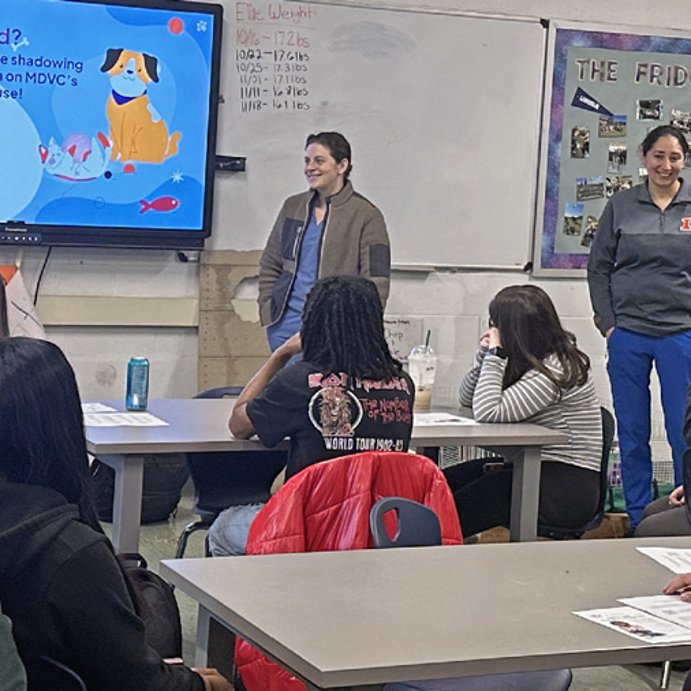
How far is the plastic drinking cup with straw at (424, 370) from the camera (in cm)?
462.1
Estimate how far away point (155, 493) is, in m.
5.29
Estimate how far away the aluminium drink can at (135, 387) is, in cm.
417.6
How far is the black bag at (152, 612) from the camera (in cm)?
256.6
